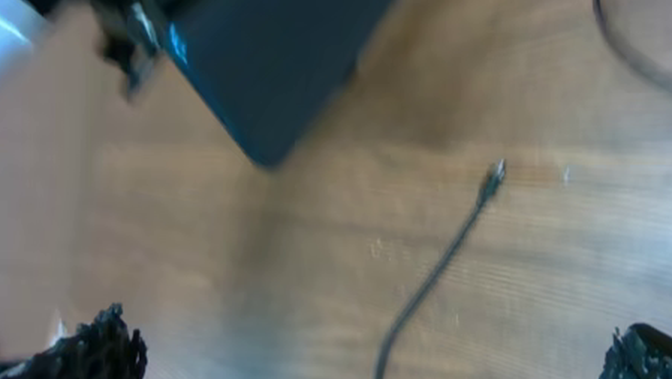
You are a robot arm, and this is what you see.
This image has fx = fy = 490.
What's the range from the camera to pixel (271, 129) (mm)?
Somewhere near 217 mm.
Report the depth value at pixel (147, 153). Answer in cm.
77.6 cm or so.
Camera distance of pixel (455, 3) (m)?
Roughly 0.398 m.
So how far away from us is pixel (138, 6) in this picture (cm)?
Around 29.8 cm.
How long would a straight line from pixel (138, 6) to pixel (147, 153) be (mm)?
That's roughly 510 mm.
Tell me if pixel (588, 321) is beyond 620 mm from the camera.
no
